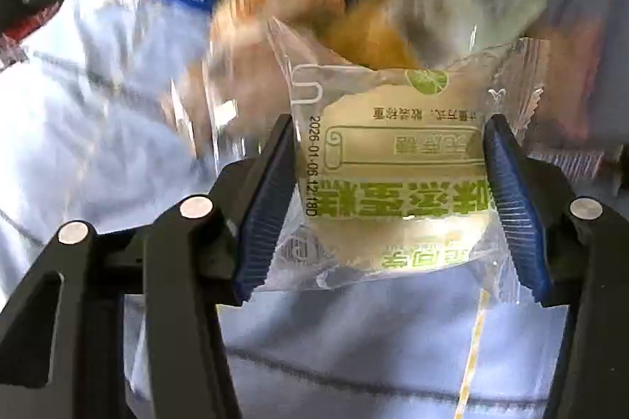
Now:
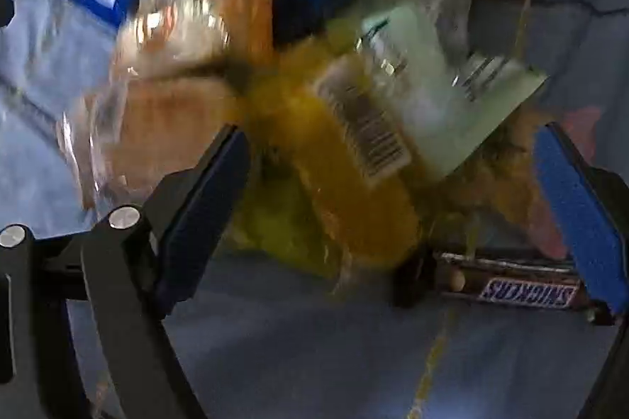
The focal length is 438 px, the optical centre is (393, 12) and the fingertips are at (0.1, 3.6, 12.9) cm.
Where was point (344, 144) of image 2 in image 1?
[407, 58]
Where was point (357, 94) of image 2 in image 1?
[411, 27]
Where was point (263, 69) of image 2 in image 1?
[338, 17]
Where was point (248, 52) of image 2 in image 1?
[325, 7]
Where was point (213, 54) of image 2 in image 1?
[299, 11]
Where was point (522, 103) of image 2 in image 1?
[533, 22]
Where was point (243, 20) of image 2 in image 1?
out of view
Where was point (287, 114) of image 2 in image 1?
[361, 45]
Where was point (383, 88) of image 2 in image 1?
[429, 21]
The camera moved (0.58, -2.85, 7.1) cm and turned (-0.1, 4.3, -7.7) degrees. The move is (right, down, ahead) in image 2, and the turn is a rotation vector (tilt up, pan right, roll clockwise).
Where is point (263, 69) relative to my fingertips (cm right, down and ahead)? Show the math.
Match in image 1: (338, 17)
Lens distortion: small
Corrected for the turn = (338, 17) rotated by (0.1, -4.3, 7.7) degrees = (304, 7)
Parallax in y = 7 - 69 = -62 px
Pixels from centre = 7 - 12 = -5 px
Depth = (focal length × move down - pixels from centre × move ahead) / parallax = (438 × (-2.85) - (-5) × 7.1) / (-62) = (-1248.3 - (-35.5)) / (-62) = -1212.8 / (-62) = 19.6 cm
Right of the camera ≈ -6.0 cm
Down from the camera ≈ 2.6 cm
Offset = (right, down, depth) - fingertips = (-6.0, 2.6, 19.6) - (0.1, 3.6, 12.9) = (-6.1, -1.0, 6.7) cm
Between the fingers? no
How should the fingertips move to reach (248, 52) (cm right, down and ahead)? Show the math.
Match in image 1: (325, 7)
Lens distortion: small
Corrected for the turn = (325, 7) rotated by (0.1, -4.3, 7.7) degrees = (292, -5)
Parallax in y = -5 - 52 = -57 px
Pixels from centre = -5 - 12 = -17 px
Depth = (focal length × move down - pixels from centre × move ahead) / parallax = (438 × (-2.85) - (-17) × 7.1) / (-57) = (-1248.3 - (-120.7)) / (-57) = -1127.6 / (-57) = 19.8 cm
Right of the camera ≈ -6.8 cm
Down from the camera ≈ 1.9 cm
Offset = (right, down, depth) - fingertips = (-6.8, 1.9, 19.8) - (0.1, 3.6, 12.9) = (-6.9, -1.7, 6.9) cm
Between the fingers? no
